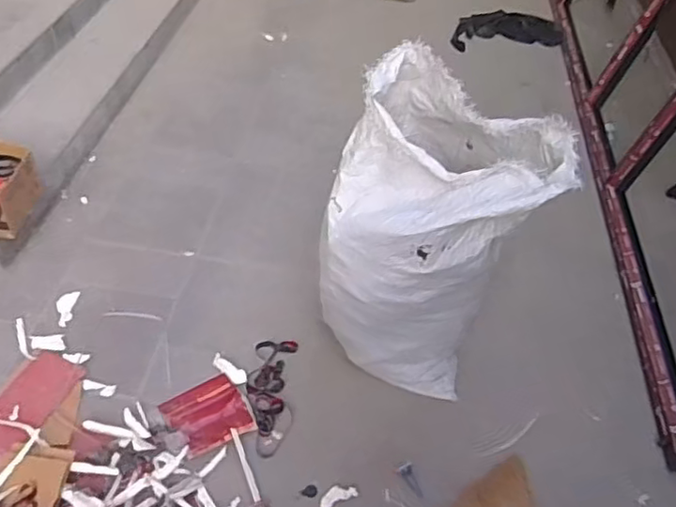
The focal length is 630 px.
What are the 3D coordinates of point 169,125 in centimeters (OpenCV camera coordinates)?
(-71.2, -54.2, 266.3)

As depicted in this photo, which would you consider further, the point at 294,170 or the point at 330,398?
the point at 294,170

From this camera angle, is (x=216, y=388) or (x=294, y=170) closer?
(x=216, y=388)

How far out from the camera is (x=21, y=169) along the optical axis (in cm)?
202.7

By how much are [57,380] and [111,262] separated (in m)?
0.48

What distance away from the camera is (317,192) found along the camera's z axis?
2239 millimetres

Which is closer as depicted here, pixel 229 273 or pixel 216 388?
pixel 216 388

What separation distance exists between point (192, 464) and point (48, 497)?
0.34 metres

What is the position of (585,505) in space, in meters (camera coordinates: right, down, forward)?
(0.683, 0.696, 1.741)

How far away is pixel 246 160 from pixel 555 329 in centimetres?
133.9

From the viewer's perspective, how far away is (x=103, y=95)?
265.2 cm

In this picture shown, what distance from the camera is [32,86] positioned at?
2563 millimetres

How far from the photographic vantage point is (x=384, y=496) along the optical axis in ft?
5.46

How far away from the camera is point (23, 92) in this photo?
2.53 m

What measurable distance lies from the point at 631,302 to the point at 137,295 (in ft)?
5.45

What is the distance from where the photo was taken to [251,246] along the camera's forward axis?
2119 millimetres

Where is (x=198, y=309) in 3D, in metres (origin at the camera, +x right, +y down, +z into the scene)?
(-0.453, 0.181, 2.046)

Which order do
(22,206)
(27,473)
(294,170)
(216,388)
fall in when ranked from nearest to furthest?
(27,473), (216,388), (22,206), (294,170)

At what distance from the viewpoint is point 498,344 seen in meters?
1.92

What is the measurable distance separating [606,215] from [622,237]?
11.0 cm

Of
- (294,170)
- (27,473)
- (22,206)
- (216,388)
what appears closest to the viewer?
(27,473)

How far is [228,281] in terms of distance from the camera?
206.7 centimetres

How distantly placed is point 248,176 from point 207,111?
514 millimetres
